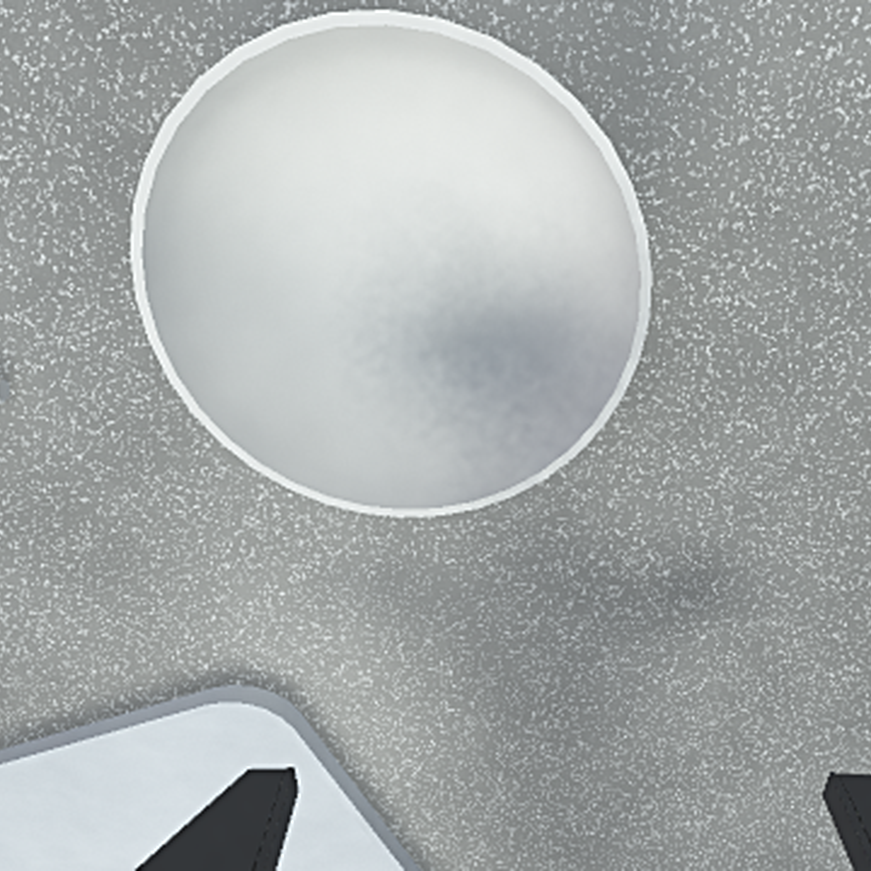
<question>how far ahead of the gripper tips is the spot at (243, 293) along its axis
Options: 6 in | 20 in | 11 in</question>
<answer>6 in</answer>
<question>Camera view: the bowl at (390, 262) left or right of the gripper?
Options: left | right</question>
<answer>left</answer>
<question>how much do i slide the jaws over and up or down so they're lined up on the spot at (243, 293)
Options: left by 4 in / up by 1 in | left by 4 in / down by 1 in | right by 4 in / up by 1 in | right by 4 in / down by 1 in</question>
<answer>left by 4 in / up by 1 in</answer>
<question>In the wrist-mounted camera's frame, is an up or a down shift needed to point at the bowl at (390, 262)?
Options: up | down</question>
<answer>up</answer>
